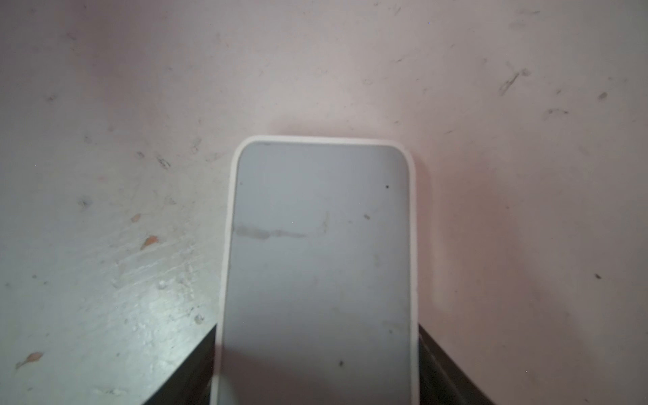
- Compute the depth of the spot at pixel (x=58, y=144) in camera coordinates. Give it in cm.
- 10.9 centimetres
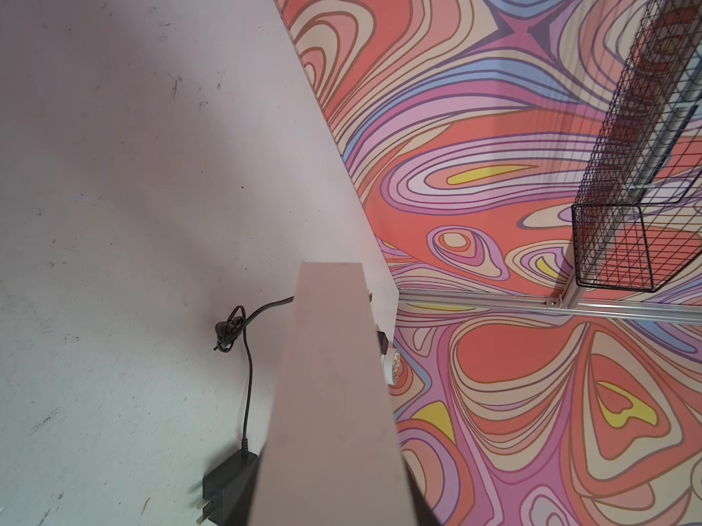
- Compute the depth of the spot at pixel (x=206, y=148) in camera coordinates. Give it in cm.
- 26.5 centimetres
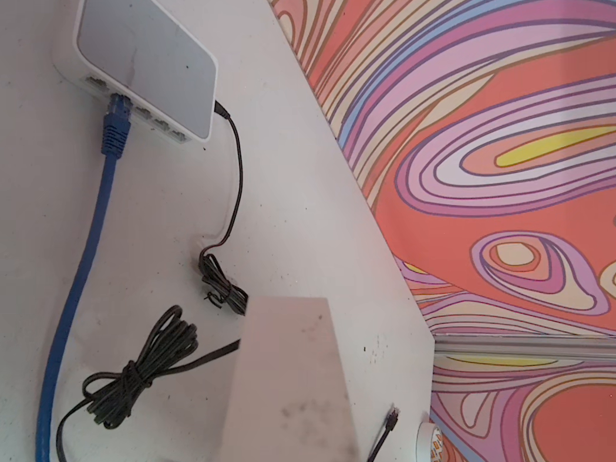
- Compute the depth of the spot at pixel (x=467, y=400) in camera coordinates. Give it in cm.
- 82.6 centimetres
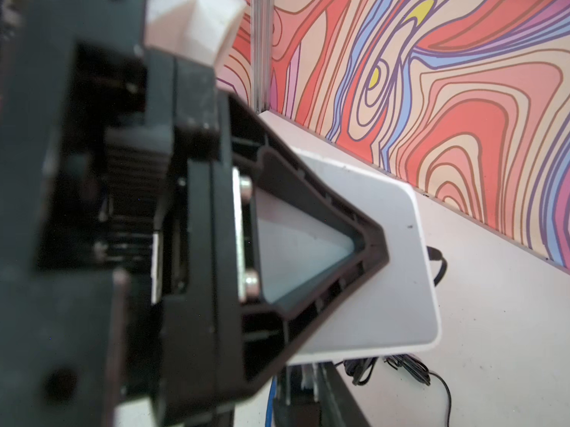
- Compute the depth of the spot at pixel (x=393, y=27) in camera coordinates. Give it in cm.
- 43.5 centimetres
